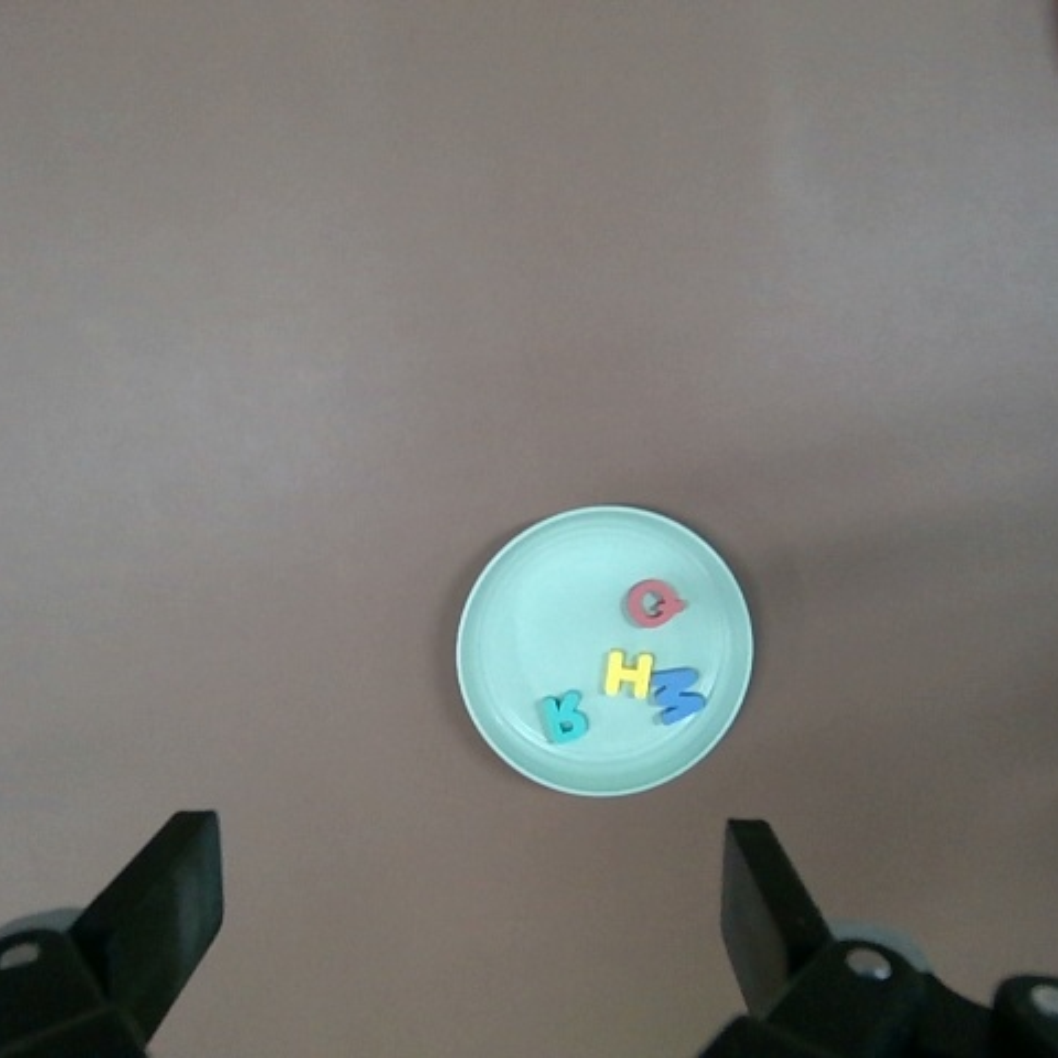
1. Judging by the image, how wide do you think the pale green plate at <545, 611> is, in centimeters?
Looks like 20.0 centimeters.
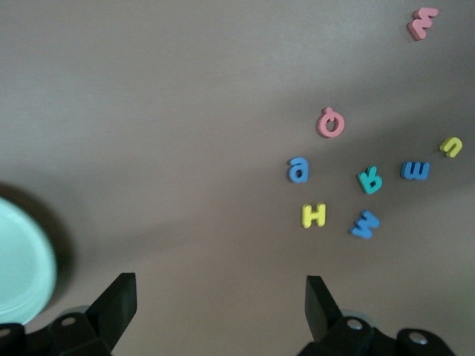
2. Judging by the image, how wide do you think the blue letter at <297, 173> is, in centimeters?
Looks like 2.7 centimeters.
